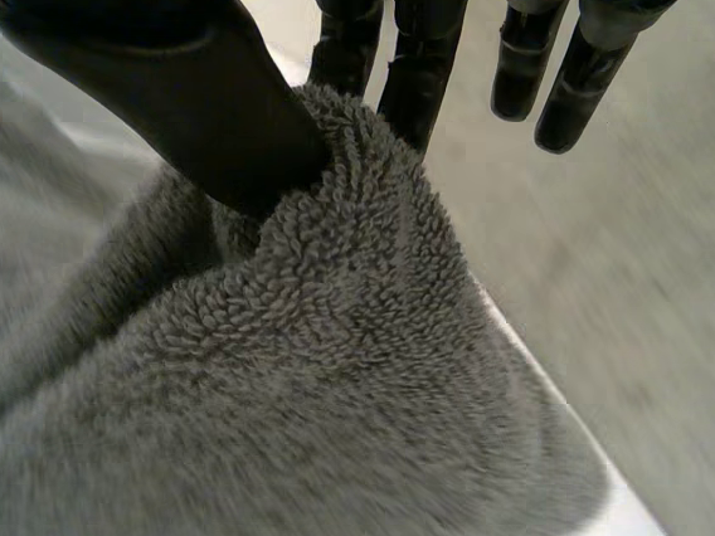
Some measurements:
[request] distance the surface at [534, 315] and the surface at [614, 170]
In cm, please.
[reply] 20.8 centimeters
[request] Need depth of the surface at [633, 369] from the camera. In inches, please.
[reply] 22.4 inches
